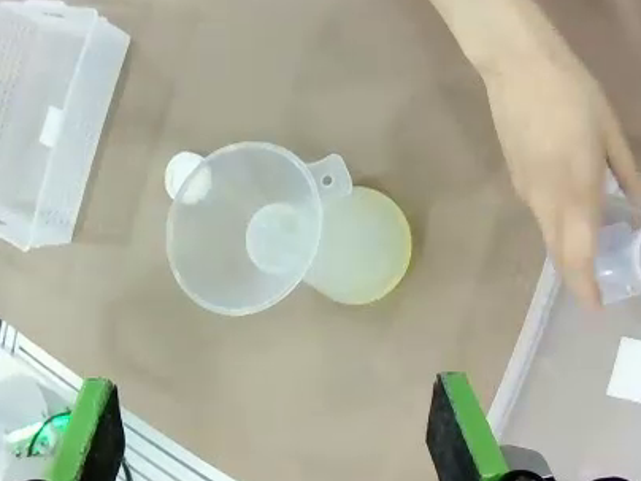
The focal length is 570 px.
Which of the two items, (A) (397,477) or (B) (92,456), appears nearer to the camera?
(B) (92,456)

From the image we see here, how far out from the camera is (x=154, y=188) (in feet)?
2.017

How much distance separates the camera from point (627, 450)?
423 mm

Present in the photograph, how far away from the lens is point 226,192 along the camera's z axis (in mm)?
354

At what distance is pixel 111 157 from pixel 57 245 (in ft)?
0.416

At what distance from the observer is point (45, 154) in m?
0.695

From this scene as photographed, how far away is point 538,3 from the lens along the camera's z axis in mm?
467

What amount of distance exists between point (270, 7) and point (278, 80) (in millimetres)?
84

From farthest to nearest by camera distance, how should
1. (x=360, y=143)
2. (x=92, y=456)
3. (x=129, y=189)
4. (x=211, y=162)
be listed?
(x=129, y=189), (x=360, y=143), (x=211, y=162), (x=92, y=456)

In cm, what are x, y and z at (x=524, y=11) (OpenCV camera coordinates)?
(12.4, -13.4, 31.0)

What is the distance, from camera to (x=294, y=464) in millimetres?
539

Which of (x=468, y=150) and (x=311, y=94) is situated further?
(x=311, y=94)

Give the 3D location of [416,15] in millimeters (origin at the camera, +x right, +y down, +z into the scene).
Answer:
(94, -210, 509)

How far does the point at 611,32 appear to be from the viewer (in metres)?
0.442

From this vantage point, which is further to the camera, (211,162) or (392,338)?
(392,338)

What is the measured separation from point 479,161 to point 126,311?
1.353 feet

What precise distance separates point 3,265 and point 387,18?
59.5 centimetres

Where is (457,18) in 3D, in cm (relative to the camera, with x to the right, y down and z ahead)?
(8.7, -13.5, 32.9)

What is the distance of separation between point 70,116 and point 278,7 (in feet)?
0.852

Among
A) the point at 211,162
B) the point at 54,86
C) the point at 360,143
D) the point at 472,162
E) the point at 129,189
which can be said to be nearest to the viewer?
the point at 211,162

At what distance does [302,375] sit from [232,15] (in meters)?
0.383

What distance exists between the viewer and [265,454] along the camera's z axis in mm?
550

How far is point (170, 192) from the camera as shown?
1.929 ft
